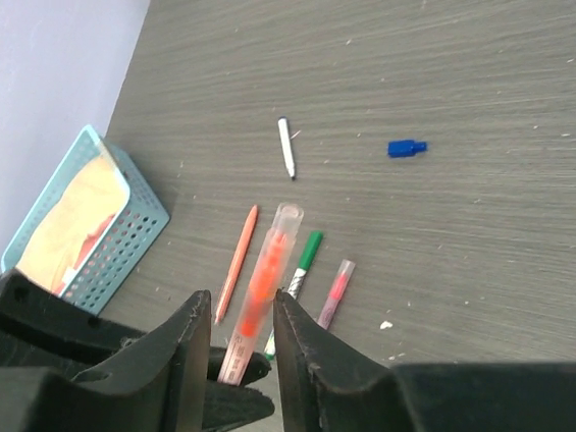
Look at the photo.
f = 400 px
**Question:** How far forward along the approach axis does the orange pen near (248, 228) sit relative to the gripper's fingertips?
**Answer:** Around 9.2 inches

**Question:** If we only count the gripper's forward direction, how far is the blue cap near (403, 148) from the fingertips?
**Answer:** Around 9.0 inches

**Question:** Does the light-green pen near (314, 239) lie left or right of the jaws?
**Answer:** Right

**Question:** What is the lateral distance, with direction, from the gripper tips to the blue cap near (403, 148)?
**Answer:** 5.9 inches right

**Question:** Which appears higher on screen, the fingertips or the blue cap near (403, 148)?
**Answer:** The blue cap near (403, 148)

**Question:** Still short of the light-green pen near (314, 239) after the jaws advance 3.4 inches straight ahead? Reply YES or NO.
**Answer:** YES

